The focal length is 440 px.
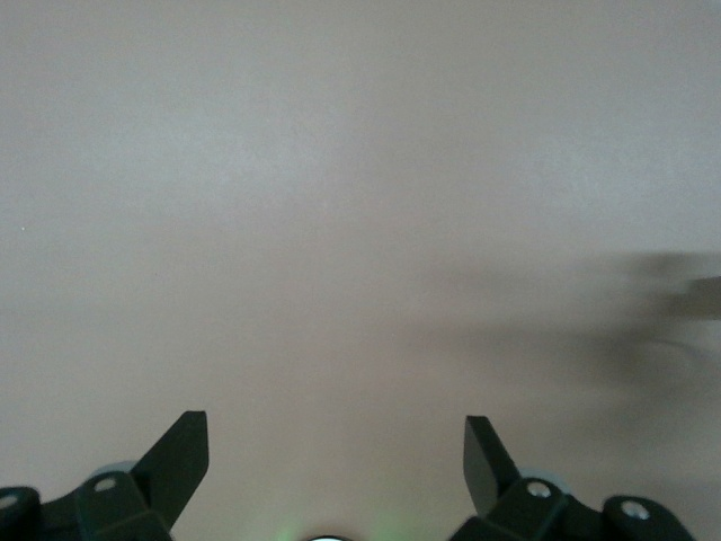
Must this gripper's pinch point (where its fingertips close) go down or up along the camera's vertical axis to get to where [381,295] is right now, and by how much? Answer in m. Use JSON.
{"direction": "up", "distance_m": 0.033}

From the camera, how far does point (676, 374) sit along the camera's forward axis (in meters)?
0.642

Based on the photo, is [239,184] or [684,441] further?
[684,441]

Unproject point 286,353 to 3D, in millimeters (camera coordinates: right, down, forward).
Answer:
(-114, 115, 645)

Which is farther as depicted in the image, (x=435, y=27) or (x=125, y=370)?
(x=125, y=370)

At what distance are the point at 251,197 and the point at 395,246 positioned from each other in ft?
0.701

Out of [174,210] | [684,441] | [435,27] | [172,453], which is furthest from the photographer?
[684,441]

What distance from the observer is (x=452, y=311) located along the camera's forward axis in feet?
2.076

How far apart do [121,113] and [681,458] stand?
3.159ft

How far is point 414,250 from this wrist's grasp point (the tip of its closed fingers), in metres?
0.473

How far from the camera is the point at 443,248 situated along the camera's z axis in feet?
2.032

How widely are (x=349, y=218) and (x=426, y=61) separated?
233 mm

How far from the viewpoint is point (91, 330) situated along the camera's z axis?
2.110 ft

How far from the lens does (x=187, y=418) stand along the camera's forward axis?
13.8 cm

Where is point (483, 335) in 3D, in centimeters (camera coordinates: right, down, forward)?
(17.5, 8.7, 63.7)

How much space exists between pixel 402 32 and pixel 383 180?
196mm

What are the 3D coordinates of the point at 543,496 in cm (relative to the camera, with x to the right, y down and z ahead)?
(4.2, 5.2, 10.2)

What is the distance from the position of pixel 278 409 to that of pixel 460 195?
412 millimetres

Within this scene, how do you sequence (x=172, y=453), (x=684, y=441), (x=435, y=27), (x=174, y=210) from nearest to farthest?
(x=172, y=453) → (x=435, y=27) → (x=174, y=210) → (x=684, y=441)

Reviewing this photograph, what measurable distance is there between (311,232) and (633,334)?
1.614 ft

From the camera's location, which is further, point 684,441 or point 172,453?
point 684,441

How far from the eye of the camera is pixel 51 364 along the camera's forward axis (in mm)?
652

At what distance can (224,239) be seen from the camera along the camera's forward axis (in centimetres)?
62.1

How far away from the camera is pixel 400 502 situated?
0.679m

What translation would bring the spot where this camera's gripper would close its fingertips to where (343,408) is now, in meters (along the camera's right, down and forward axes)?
(-0.021, 0.138, 0.492)

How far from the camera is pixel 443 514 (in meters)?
0.681

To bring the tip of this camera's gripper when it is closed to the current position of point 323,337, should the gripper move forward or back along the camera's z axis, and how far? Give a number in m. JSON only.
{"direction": "forward", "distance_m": 0.476}
